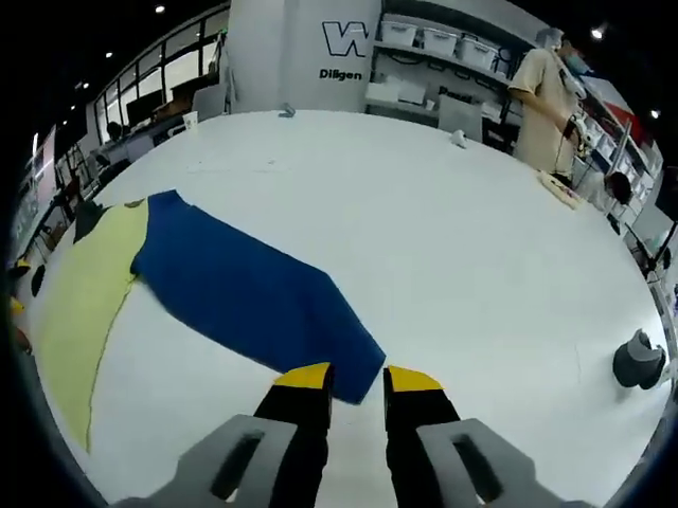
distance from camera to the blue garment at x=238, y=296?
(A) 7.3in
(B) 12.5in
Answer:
(A)
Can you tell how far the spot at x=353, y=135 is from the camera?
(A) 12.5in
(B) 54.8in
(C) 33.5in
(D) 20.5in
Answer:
(D)
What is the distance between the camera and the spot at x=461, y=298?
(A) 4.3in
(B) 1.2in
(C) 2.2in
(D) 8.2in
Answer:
(D)
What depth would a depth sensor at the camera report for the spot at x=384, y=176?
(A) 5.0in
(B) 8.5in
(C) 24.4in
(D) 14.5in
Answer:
(D)
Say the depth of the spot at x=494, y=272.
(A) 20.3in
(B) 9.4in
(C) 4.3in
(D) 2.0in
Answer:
(B)
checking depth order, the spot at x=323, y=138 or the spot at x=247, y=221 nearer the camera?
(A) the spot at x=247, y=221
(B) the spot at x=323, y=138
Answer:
(A)
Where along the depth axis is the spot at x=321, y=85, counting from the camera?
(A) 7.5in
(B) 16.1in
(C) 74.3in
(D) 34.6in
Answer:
(C)
